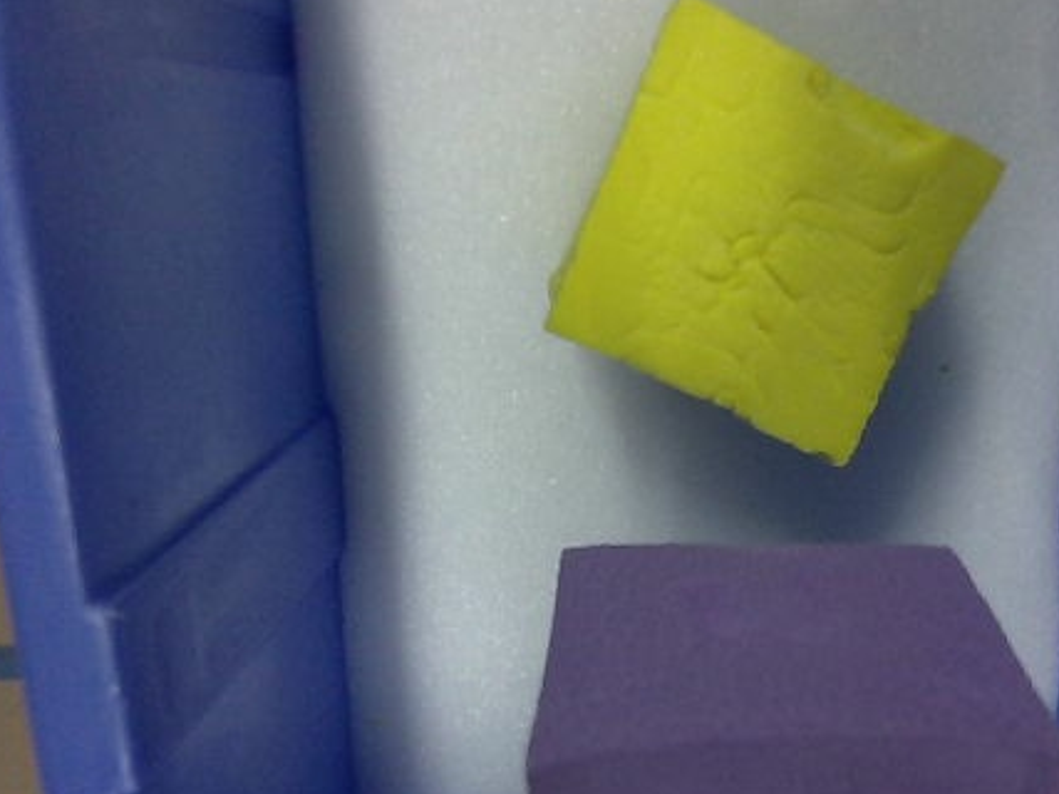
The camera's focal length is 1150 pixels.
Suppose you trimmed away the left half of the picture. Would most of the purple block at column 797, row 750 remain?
yes
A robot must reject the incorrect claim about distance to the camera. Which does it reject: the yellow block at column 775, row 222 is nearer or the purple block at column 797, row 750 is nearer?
the yellow block is nearer
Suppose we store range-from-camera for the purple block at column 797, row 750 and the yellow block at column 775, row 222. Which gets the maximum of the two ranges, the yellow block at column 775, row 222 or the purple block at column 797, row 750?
the yellow block
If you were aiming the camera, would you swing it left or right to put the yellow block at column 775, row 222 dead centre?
right
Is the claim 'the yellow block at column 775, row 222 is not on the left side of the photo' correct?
yes
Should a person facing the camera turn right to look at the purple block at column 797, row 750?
no
